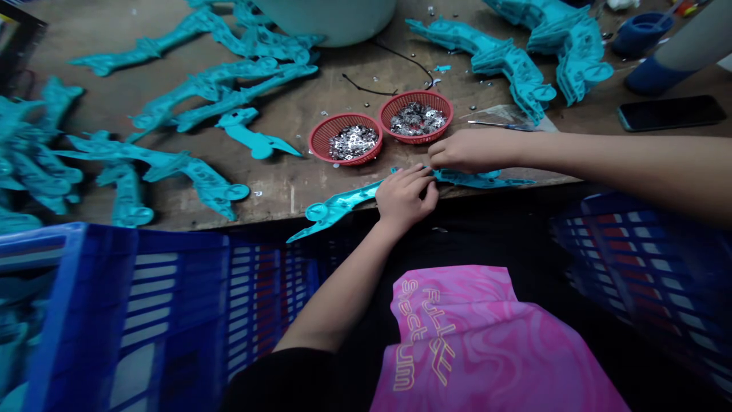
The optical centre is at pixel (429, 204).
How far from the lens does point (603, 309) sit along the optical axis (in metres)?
0.373

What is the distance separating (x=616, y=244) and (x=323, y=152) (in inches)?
22.96

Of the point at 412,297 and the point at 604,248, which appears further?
the point at 604,248

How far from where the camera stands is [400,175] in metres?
0.307

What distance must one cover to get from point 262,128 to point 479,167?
1.635 feet

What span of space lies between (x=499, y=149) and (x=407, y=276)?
265 mm

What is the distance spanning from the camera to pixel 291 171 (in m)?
0.377

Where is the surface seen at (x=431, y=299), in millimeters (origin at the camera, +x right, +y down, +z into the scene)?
(3, 154, 226)

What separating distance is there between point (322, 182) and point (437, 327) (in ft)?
1.185

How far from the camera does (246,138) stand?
15.04 inches

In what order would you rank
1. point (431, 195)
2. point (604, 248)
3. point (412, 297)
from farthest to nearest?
point (604, 248) > point (431, 195) > point (412, 297)

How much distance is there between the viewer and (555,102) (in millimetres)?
366

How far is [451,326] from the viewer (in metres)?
0.202

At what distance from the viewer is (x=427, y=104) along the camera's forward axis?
0.370m

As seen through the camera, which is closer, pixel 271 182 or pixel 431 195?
pixel 431 195

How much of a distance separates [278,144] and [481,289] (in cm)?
49.8

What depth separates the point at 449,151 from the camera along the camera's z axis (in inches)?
9.30

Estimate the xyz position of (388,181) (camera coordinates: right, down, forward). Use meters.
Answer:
(-0.068, -0.049, 0.304)

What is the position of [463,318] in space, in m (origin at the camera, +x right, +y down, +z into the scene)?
(0.037, 0.163, 0.199)

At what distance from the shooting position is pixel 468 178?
335 mm

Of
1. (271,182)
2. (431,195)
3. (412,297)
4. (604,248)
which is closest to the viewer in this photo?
(412,297)

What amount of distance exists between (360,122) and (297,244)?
52.1 cm
